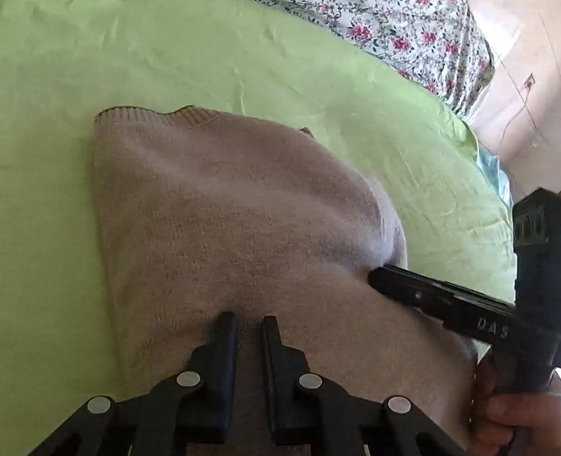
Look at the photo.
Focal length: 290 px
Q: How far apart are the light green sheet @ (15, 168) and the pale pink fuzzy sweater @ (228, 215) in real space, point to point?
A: about 16.2 cm
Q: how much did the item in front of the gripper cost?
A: can't tell from the photo
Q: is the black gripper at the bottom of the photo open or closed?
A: nearly closed, with a small gap
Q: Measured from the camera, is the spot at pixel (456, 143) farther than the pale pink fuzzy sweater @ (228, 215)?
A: yep
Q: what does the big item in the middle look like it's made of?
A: soft knit fabric
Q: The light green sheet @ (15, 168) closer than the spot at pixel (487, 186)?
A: yep
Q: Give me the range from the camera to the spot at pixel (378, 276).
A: about 17.1 cm
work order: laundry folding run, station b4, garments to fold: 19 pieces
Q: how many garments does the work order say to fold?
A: 19 pieces
